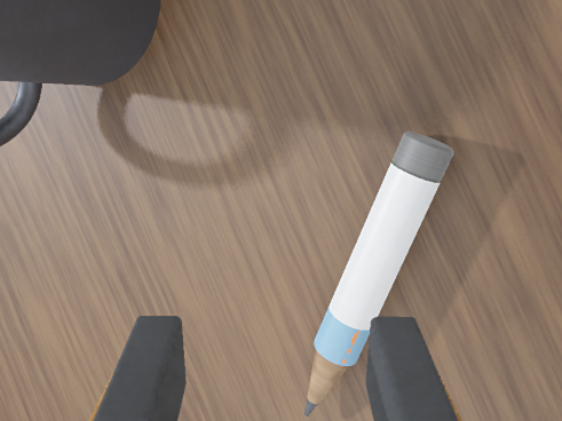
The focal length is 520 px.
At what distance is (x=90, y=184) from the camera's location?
0.258m

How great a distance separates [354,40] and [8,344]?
0.258 meters

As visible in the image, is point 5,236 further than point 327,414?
Yes

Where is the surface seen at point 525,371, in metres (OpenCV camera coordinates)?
(0.089, 0.058, 0.193)

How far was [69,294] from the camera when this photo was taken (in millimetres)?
277

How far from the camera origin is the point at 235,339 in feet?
0.789

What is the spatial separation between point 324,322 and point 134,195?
0.361ft

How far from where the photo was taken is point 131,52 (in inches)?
8.81

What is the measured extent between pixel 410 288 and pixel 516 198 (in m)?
0.052

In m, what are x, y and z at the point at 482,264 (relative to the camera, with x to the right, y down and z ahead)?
(0.074, 0.020, 0.192)

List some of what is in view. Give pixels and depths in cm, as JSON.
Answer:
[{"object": "marker", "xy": [377, 259], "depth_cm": 18.8}, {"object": "mug", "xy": [23, 8], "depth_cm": 16.5}]

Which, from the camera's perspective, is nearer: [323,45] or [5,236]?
[323,45]

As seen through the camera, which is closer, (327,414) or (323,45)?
(323,45)

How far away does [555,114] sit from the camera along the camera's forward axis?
17.4 cm

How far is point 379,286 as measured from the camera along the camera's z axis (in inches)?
7.55

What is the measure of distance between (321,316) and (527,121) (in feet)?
0.361

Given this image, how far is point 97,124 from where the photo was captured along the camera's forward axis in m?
0.249

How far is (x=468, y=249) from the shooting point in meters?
0.193
